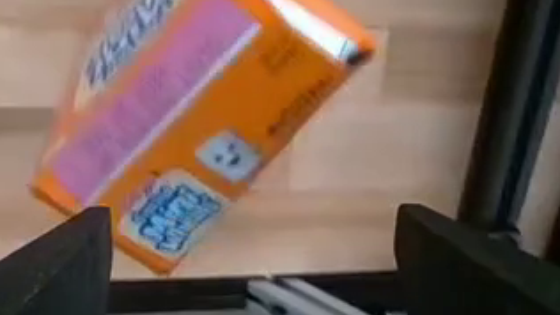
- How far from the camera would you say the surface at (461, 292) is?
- Roughly 8.8cm.
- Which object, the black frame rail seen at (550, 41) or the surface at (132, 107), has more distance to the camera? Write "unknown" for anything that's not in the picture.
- The more distant is the black frame rail seen at (550, 41).
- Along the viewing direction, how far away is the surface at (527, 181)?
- Roughly 28.7cm from the viewpoint.
